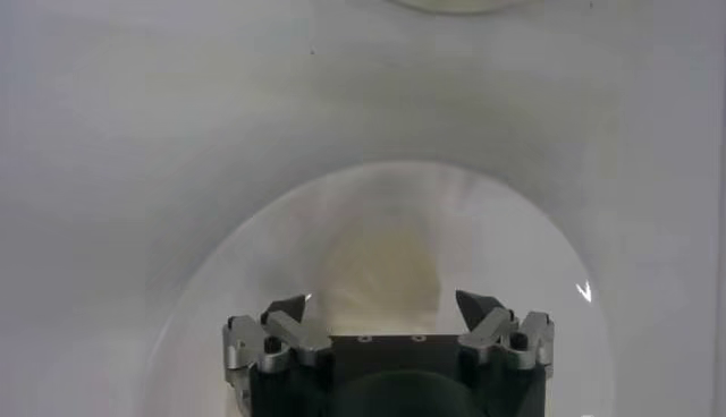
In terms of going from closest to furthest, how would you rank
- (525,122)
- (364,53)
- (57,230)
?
(57,230), (364,53), (525,122)

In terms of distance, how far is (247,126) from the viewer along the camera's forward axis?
22.8 centimetres

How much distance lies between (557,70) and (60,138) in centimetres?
33.1

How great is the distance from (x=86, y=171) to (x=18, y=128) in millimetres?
39

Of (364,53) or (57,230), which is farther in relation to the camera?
(364,53)

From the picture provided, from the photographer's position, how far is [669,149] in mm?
309

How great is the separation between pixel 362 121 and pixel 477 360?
0.161 meters

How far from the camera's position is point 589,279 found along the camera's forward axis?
29.1 cm

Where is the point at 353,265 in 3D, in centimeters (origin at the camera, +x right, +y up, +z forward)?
(-0.8, -3.2, 23.7)

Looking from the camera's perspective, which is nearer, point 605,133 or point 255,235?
point 255,235

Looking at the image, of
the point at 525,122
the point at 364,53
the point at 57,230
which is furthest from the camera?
the point at 525,122

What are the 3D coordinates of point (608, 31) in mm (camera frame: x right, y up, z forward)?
(193, 146, 294)

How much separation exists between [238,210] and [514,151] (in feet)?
0.646

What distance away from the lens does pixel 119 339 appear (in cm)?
21.1

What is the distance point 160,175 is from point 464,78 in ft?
0.683

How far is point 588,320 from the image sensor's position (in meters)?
0.266

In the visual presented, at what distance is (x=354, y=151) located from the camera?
24.4cm

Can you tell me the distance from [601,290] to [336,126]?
243 millimetres

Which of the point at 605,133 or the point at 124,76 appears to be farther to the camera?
the point at 605,133

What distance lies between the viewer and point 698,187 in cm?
31.8

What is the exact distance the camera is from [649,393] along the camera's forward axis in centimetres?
30.9

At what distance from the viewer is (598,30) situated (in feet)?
0.955

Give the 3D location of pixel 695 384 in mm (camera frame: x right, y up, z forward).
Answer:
(287, -147, 323)
